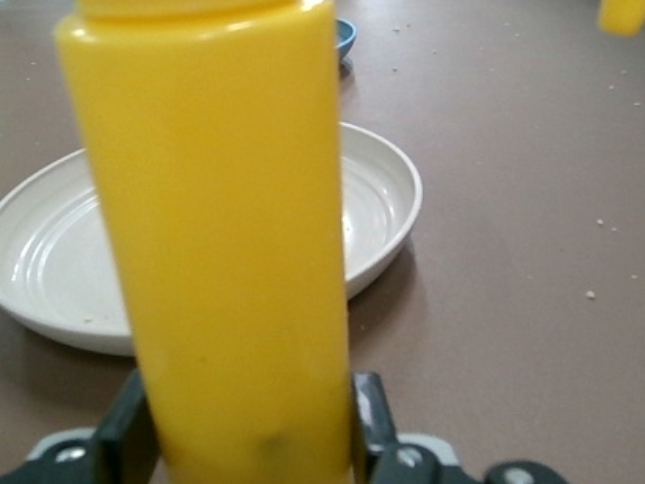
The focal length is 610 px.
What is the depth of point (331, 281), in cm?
11.2
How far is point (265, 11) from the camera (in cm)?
8.6
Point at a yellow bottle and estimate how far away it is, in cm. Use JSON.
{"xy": [212, 212], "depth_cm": 9.2}
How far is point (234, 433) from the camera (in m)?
0.113
